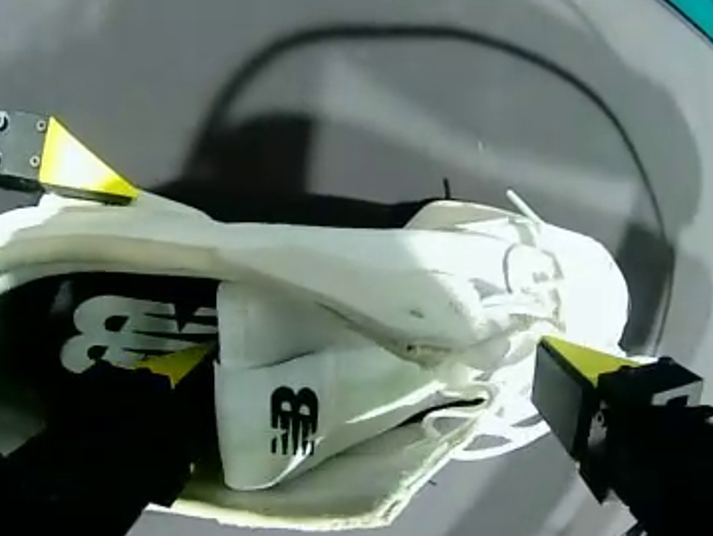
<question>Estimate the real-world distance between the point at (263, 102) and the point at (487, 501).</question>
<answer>Straight line: 10.9 inches.</answer>
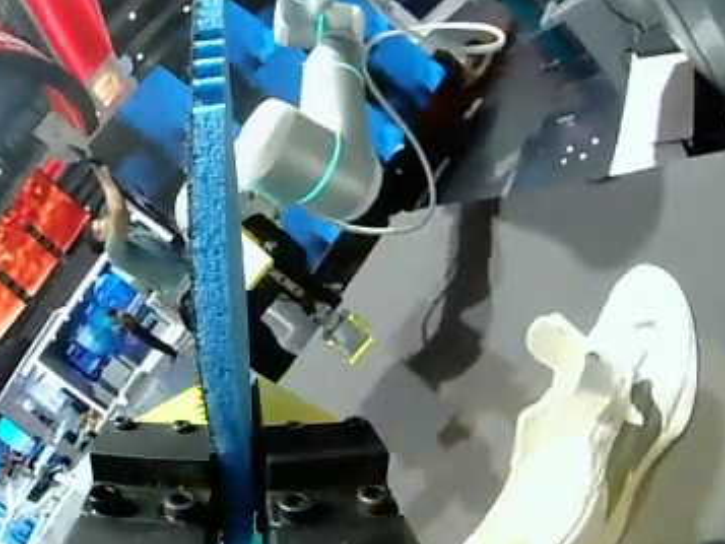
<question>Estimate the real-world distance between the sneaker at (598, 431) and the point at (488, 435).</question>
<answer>Straight line: 8.8 inches.</answer>
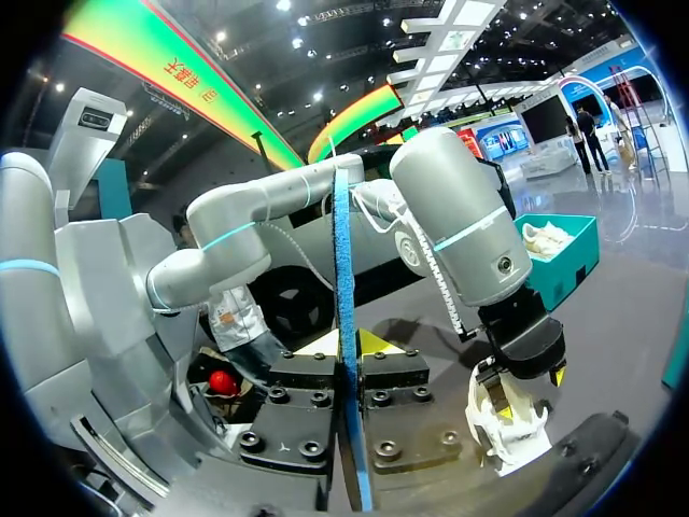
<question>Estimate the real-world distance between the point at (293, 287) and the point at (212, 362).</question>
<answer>Straight line: 54.2 inches.</answer>
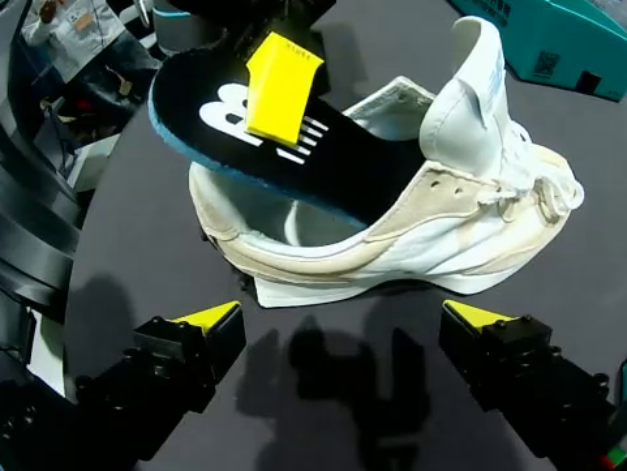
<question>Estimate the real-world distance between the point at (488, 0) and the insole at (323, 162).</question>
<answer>Straight line: 19.1 inches.</answer>
